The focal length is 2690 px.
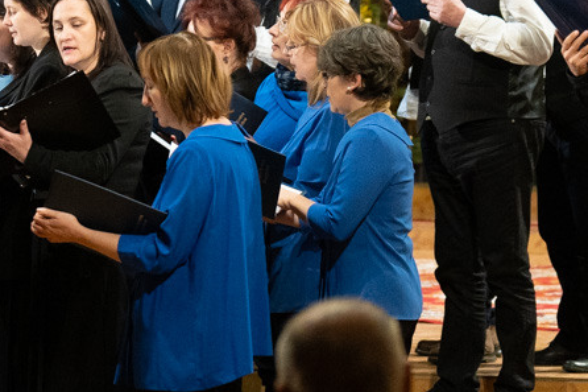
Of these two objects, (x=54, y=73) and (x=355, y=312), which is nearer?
(x=355, y=312)

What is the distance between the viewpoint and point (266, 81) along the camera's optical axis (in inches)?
356

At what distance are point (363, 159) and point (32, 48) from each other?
4.76 feet

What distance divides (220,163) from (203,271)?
0.88ft

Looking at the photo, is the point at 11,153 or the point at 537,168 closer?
the point at 11,153

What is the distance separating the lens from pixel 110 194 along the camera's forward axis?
20.7ft

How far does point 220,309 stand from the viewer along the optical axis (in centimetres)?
641

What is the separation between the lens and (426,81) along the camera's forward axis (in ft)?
29.7

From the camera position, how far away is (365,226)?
7.47m

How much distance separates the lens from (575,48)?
316 inches

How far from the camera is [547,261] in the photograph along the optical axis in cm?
1583

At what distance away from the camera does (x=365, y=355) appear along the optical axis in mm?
3359

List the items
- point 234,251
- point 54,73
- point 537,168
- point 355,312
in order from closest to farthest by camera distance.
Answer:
1. point 355,312
2. point 234,251
3. point 54,73
4. point 537,168

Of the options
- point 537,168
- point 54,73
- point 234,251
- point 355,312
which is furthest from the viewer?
point 537,168

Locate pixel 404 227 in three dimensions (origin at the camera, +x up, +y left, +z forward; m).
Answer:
(-0.09, -0.31, 7.56)

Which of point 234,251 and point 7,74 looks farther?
point 7,74

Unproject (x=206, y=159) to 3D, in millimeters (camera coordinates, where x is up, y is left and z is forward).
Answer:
(87, 206, 6309)

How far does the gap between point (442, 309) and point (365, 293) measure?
199 inches

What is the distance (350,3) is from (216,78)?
11.1ft

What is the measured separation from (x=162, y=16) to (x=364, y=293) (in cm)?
371

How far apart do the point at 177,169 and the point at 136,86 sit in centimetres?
126

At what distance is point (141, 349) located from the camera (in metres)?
6.40

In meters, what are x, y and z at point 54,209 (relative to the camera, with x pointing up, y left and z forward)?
(-0.03, 0.58, 6.47)
